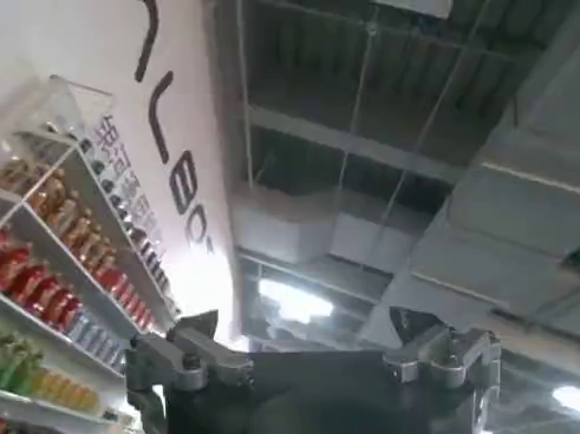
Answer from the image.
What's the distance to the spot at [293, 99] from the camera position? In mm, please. 2563 mm
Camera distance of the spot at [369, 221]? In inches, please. 115.8 in
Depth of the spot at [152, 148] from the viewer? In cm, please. 209.3 cm
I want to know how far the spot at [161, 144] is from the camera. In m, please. 2.155 m
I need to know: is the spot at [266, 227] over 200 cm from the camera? yes
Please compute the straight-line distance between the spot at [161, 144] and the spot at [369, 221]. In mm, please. 1599 mm
